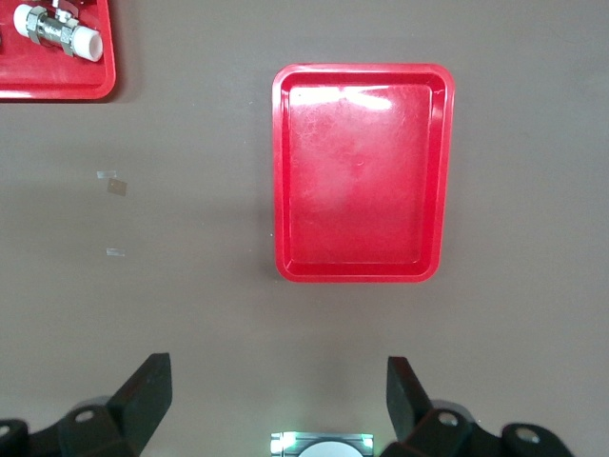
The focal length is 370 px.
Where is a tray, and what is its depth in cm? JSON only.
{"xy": [282, 171], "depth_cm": 55.5}
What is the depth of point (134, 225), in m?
0.609
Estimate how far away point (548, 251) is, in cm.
61.3
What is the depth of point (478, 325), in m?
0.647
